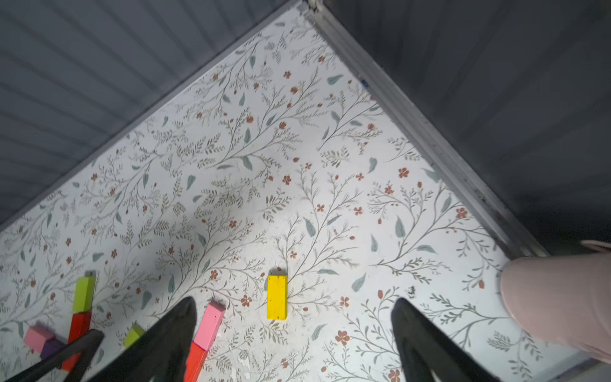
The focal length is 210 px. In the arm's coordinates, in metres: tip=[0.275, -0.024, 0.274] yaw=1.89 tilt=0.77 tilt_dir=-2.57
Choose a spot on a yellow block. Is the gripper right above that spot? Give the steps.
Yellow block: pixel (277, 281)
Where the gripper would land: (336, 268)
Error right in the picture ~ -0.094 m
Error up in the picture ~ -0.020 m
Picture right, in the arm's axes = (cos(yaw), sin(yaw)) = (cos(1.89), sin(1.89)) = (-0.314, 0.949)
Picture up, in the arm's axes = (-sin(yaw), cos(yaw)) = (-0.949, -0.314)
Move = error right * picture right + error up * picture up = -0.094 * (-0.314, 0.949) + (-0.020) * (-0.949, -0.314) = (0.048, -0.083) m
New position = tip + move = (0.275, -0.024) + (0.048, -0.083) = (0.323, -0.107) m
Distance to move = sqrt(0.048**2 + (-0.083)**2) = 0.096 m
Lined up (within 0.02 m)? 0.096 >= 0.02, so no
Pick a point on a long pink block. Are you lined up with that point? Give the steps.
Long pink block: pixel (215, 311)
Where the gripper would land: (336, 268)
Error right in the picture ~ -0.202 m
Error up in the picture ~ -0.066 m
Picture right, in the arm's axes = (cos(yaw), sin(yaw)) = (cos(1.89), sin(1.89)) = (-0.314, 0.949)
Picture up, in the arm's axes = (-sin(yaw), cos(yaw)) = (-0.949, -0.314)
Move = error right * picture right + error up * picture up = -0.202 * (-0.314, 0.949) + (-0.066) * (-0.949, -0.314) = (0.126, -0.171) m
New position = tip + move = (0.275, -0.024) + (0.126, -0.171) = (0.401, -0.195) m
Distance to move = sqrt(0.126**2 + (-0.171)**2) = 0.212 m
Lined up (within 0.02 m)? 0.212 >= 0.02, so no
